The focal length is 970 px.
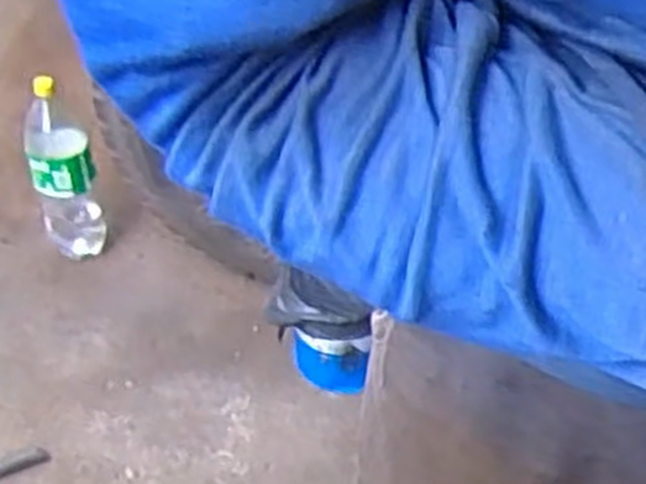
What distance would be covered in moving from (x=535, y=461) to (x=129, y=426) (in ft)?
3.50

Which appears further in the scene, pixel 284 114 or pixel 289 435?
pixel 289 435

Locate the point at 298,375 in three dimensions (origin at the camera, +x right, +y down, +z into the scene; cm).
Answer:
(-4.1, 22.2, 159.5)

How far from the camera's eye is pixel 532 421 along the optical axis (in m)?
0.55

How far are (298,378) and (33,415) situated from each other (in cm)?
42.4

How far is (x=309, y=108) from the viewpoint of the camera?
29.8cm

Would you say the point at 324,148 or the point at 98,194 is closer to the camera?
the point at 324,148

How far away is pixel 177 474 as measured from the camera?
1.45 metres

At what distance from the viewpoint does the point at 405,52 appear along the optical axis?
0.29m

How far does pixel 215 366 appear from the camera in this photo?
163.9 cm

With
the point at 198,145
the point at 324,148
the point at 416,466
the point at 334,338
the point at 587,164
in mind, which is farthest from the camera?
the point at 334,338

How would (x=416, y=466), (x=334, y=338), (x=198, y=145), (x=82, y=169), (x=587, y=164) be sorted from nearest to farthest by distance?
(x=587, y=164)
(x=198, y=145)
(x=416, y=466)
(x=334, y=338)
(x=82, y=169)

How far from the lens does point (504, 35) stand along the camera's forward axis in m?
0.30

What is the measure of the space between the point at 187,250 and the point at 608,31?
1593 millimetres

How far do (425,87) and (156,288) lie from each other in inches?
60.72

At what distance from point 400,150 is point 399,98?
15 millimetres

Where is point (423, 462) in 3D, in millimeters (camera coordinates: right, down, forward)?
(66, 145, 627)

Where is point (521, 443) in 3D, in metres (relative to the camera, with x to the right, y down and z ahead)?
(0.117, 0.119, 0.561)

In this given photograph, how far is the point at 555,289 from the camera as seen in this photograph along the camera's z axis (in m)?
0.28

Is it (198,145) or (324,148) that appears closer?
(324,148)

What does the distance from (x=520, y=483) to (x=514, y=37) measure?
360 millimetres

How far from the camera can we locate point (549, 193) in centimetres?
26.7

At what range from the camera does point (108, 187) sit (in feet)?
5.85
